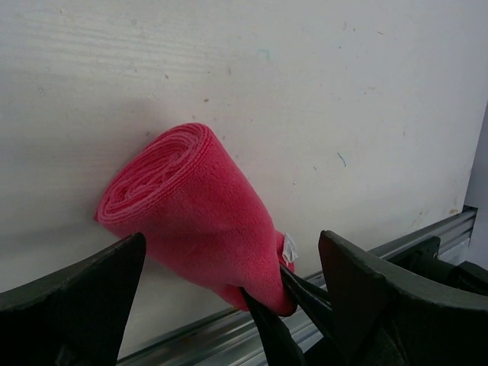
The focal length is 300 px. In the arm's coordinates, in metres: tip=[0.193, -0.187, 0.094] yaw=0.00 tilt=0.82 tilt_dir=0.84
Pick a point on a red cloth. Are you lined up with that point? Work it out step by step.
Red cloth: pixel (184, 194)
Going straight down, the gripper lands at: (215, 223)
Offset right in the picture ~ -0.016 m
Offset up in the picture ~ 0.018 m
Picture right, in the arm's axes = (cos(yaw), sin(yaw)) = (cos(0.00), sin(0.00)) = (1.000, 0.000)
Picture up, in the arm's axes = (-sin(yaw), cos(yaw)) = (0.000, 1.000)
Move = offset right * picture right + offset up * picture up = -0.016 * (1.000, 0.000) + 0.018 * (0.000, 1.000) = (-0.016, 0.018) m
New position = tip + move = (0.193, -0.187) + (-0.016, 0.018) = (0.177, -0.169) m
Distance to move = sqrt((-0.016)**2 + 0.018**2) = 0.024 m
Lined up (within 0.02 m)? 0.024 >= 0.02, so no
